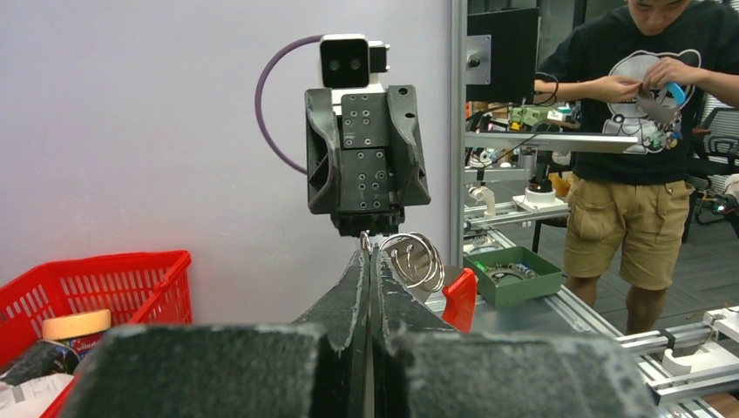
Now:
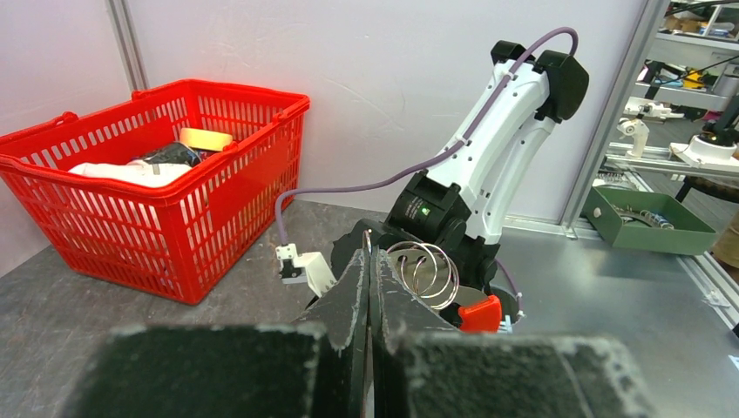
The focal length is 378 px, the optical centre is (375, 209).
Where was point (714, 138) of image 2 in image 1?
[539, 188]
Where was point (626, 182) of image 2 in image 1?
[490, 240]
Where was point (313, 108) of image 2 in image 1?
[194, 260]
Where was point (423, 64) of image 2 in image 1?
[291, 198]
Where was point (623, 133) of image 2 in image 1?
[476, 200]
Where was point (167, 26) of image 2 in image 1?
[10, 217]
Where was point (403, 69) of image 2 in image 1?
[274, 205]
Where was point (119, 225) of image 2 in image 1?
out of view
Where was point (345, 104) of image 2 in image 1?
[227, 247]
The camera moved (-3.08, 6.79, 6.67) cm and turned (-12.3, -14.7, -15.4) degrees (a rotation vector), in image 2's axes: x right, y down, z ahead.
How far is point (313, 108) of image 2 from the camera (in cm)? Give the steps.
Same point in image 1: (194, 260)
Lens distortion: small
With the camera's turn undone = (194, 260) rotated by (12.3, 14.7, 15.4) degrees = (305, 144)
Disparity in y = 144 - 108 = 36 px
Pixels from centre = 144 - 209 = -65 px
Depth = (focal length · move down - pixels from centre · move ahead) / disparity = (378 · 6.79 - (-65) · 6.67) / 36 = (2566.62 - (-433.55)) / 36 = 3000.17 / 36 = 83.3 cm
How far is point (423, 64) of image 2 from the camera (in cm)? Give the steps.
Same point in image 1: (291, 198)
Lens distortion: small
With the camera's turn undone = (291, 198) rotated by (12.3, 14.7, 15.4) degrees = (404, 107)
Disparity in y = 107 - 64 = 43 px
Pixels from centre = 107 - 209 = -102 px
Depth = (focal length · move down - pixels from centre · move ahead) / disparity = (378 · 6.79 - (-102) · 6.67) / 43 = (2566.62 - (-680.34)) / 43 = 3246.96 / 43 = 75.5 cm
